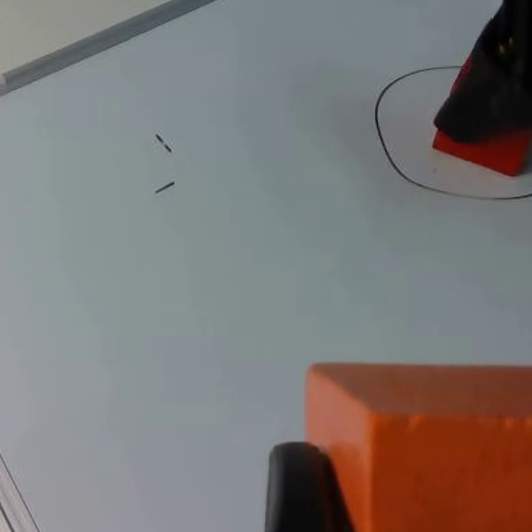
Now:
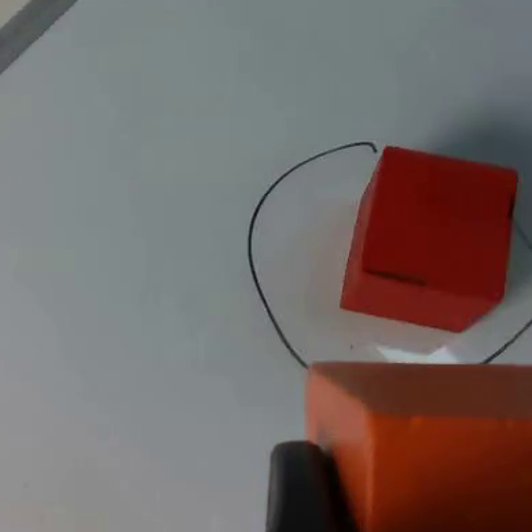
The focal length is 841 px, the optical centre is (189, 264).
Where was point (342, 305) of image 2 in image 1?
[433, 146]
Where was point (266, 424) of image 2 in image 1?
[362, 200]
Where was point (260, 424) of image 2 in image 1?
[358, 199]
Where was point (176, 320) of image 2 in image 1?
[313, 135]
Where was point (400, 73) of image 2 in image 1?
hidden
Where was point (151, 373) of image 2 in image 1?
[289, 159]
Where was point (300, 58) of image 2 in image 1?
[433, 16]
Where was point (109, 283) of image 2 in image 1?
[272, 108]
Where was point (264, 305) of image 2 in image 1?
[376, 138]
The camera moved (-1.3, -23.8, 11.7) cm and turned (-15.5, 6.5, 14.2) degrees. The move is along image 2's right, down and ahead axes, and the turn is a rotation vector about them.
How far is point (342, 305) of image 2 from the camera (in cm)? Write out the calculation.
Match in image 1: (433, 146)
Lens distortion: small
Corrected for the turn = (433, 146) rotated by (15.5, -6.5, -14.2) degrees = (282, -143)
Shift in y = -143 - 305 = -448 px
Pixels from centre = -143 - 264 = -407 px
Depth = (focal length · move down - pixels from centre · move ahead) / shift = (841 · (-23.8) - (-407) · 11.7) / (-448) = (-20015.8 - (-4761.9)) / (-448) = -15253.9 / (-448) = 34.0 cm
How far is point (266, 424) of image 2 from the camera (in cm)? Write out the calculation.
Match in image 1: (362, 200)
Lens distortion: small
Corrected for the turn = (362, 200) rotated by (15.5, -6.5, -14.2) degrees = (222, -66)
Shift in y = -66 - 424 = -490 px
Pixels from centre = -66 - 264 = -330 px
Depth = (focal length · move down - pixels from centre · move ahead) / shift = (841 · (-23.8) - (-330) · 11.7) / (-490) = (-20015.8 - (-3861)) / (-490) = -16154.8 / (-490) = 33.0 cm
